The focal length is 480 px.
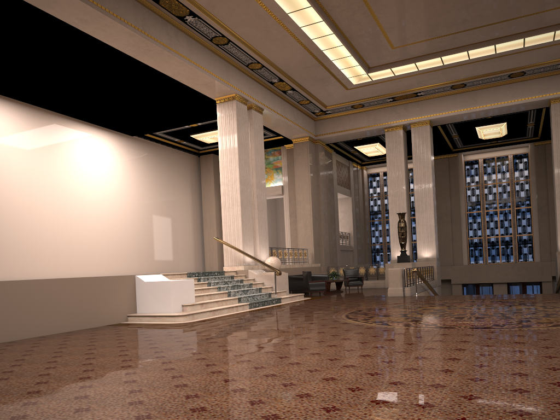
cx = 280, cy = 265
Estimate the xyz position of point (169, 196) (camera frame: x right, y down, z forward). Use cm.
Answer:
(-471, -292, 2050)

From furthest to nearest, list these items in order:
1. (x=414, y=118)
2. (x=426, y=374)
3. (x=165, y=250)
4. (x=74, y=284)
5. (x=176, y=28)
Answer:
(x=165, y=250) > (x=414, y=118) > (x=176, y=28) > (x=74, y=284) > (x=426, y=374)

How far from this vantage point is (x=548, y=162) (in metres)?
22.6

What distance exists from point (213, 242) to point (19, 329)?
14415 millimetres

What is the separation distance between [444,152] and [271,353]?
2143 cm

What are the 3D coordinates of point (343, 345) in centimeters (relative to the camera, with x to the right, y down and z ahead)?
(75, 96, 572)

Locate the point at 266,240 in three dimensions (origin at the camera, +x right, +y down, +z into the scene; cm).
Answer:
(-47, -82, 1611)

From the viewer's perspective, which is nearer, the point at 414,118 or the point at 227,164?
the point at 227,164

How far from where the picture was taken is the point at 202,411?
3.30m

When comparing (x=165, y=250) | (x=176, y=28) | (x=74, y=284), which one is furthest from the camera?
(x=165, y=250)

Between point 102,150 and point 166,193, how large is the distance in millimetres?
3624

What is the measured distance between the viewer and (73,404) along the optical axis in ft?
12.0

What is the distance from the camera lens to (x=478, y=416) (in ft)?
9.57

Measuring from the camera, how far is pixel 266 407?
131 inches

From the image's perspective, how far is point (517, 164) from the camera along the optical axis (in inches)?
934

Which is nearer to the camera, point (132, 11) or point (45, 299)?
point (45, 299)

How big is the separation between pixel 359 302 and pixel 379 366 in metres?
7.99

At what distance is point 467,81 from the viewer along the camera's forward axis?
55.8 feet

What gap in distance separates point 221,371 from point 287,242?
1677 cm

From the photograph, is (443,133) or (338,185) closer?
(443,133)

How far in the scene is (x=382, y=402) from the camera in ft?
10.8

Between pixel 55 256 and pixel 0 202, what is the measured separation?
2328 millimetres

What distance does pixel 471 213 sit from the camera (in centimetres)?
2467
